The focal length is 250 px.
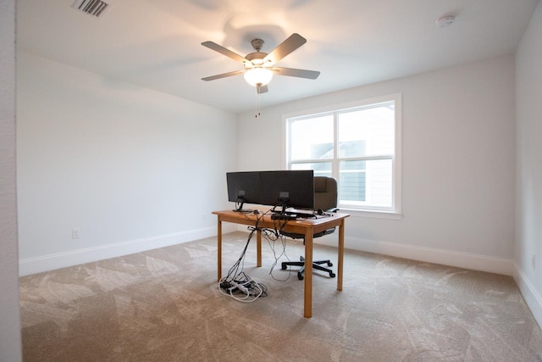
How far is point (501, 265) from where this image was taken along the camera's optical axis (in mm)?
2779

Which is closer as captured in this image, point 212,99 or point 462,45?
point 462,45

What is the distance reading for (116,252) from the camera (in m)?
3.45

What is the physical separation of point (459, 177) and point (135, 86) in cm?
449

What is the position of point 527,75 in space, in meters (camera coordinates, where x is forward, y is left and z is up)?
(2.29, -2.33, 0.96)

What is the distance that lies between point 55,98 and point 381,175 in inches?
168

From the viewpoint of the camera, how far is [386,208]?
360cm

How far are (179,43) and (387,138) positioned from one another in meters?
2.91

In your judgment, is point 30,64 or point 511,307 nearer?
point 511,307

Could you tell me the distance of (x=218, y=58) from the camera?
9.43 feet

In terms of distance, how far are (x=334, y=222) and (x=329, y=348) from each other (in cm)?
97

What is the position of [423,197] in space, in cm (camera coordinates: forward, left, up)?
(328, -197, -22)

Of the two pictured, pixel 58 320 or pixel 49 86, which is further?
pixel 49 86

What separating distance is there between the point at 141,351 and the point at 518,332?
8.13 feet

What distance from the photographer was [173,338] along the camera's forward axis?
5.44 feet

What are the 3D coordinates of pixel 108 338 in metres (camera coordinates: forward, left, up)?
(1.66, 1.06, -1.03)

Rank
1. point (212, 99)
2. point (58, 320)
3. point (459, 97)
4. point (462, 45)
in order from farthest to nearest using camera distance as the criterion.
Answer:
point (212, 99)
point (459, 97)
point (462, 45)
point (58, 320)

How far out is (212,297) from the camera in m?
2.24

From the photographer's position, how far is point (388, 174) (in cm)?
360

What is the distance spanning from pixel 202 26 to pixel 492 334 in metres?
3.26

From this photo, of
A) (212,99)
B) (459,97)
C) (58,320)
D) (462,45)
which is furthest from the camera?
(212,99)

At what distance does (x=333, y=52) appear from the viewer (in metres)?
2.74

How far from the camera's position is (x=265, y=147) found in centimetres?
486
